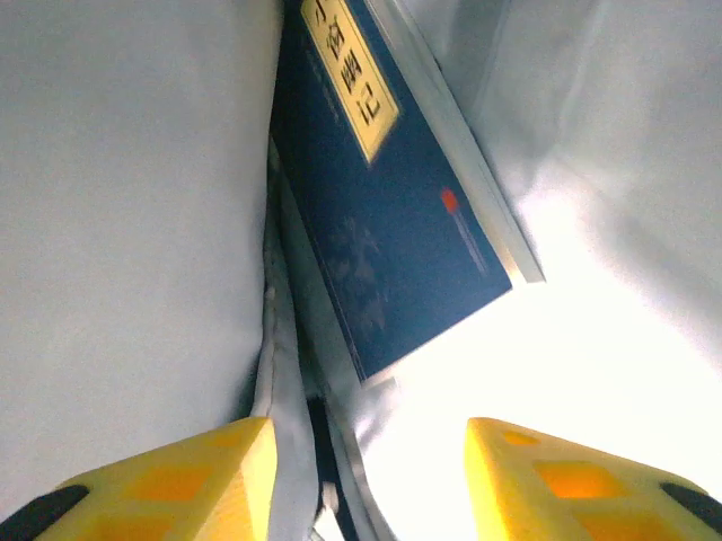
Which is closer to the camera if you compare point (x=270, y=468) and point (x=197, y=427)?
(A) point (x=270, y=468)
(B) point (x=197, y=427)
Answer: (A) point (x=270, y=468)
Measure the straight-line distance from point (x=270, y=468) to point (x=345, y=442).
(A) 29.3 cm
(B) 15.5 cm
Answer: (B) 15.5 cm
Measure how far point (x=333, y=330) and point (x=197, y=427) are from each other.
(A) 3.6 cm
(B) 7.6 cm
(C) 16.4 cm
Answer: (B) 7.6 cm
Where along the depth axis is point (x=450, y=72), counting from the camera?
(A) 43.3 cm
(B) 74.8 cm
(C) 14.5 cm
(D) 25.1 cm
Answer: (C) 14.5 cm
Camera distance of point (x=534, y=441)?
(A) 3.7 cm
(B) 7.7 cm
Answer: (B) 7.7 cm
